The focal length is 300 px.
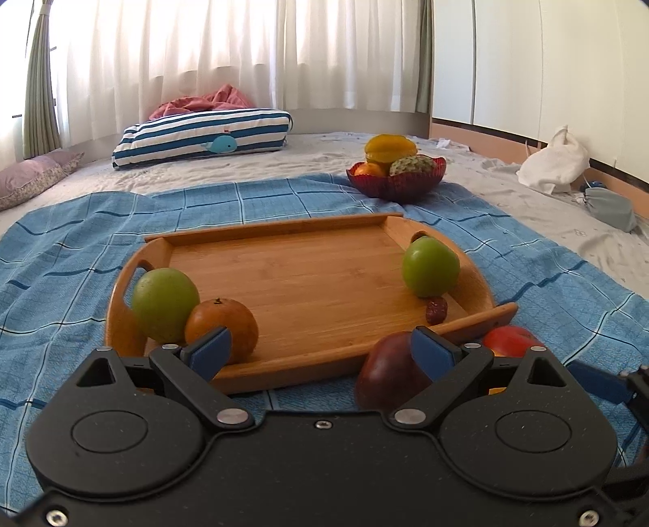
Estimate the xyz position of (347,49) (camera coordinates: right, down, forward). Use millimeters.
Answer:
(134, -1194, 1450)

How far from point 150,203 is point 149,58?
1.29m

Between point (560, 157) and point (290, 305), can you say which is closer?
point (290, 305)

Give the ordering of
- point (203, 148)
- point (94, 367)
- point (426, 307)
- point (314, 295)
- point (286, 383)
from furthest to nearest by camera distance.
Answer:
point (203, 148) → point (314, 295) → point (426, 307) → point (286, 383) → point (94, 367)

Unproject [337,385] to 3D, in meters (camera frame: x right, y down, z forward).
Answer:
(0.010, 0.094, 0.206)

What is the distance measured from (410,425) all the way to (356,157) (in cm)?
101.9

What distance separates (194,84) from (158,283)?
158.7cm

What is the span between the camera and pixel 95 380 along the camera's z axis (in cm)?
6.8

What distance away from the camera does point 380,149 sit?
61.0 centimetres

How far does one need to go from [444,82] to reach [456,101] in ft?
0.51

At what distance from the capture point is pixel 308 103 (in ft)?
5.10

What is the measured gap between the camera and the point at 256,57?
1.37 m

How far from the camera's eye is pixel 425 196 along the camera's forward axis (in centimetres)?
62.7

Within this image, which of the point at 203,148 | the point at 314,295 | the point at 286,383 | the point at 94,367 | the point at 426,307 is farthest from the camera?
the point at 203,148

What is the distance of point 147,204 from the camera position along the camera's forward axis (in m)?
0.52

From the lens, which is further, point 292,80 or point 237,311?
point 292,80

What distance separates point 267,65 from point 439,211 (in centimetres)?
139.4

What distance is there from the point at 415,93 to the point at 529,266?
1.73 meters

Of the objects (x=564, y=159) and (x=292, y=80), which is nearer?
(x=564, y=159)

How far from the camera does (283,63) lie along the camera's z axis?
1399 mm

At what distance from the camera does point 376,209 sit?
539 mm

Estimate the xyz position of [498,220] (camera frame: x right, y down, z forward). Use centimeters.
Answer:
(32.9, -6.7, 50.2)

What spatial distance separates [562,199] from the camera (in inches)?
26.07
